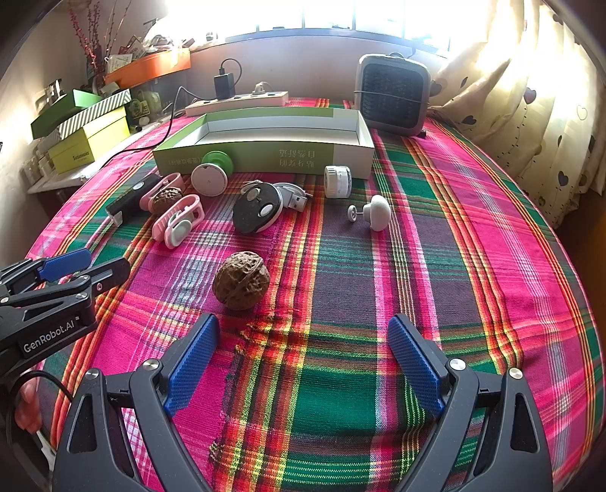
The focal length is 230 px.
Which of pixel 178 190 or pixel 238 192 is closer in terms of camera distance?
pixel 178 190

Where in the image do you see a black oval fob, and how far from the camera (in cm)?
(257, 207), 15.8 cm

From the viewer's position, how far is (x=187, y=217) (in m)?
0.162

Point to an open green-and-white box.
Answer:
(265, 151)

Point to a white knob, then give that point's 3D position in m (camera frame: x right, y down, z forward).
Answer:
[379, 212], at (0.053, -0.029, 0.151)

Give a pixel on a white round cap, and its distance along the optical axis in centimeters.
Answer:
(338,181), 17.3 centimeters

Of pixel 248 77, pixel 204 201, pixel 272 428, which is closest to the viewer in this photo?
pixel 272 428

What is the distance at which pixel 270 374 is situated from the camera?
0.100 m

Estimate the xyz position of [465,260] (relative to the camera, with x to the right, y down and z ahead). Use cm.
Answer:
(12.5, 0.5, 14.6)

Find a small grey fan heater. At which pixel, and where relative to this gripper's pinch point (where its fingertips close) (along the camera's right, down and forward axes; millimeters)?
[394,95], offset (138, -275, 140)

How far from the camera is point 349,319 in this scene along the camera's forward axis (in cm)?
12.0

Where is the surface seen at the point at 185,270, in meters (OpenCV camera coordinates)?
(-0.078, 0.011, 0.143)

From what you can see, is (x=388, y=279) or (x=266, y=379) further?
(x=388, y=279)

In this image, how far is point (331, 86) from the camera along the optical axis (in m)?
0.527

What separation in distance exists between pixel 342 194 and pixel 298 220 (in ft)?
0.137

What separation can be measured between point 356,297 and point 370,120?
1.013 ft

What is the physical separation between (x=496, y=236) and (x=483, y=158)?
10.49 inches

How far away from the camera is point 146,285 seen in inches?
5.28

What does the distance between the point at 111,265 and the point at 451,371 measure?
19.3cm

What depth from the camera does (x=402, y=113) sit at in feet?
0.929

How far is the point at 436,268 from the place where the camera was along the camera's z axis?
0.467 ft

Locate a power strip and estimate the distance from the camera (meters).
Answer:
[236, 101], 0.438 meters

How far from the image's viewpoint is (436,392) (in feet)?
0.190
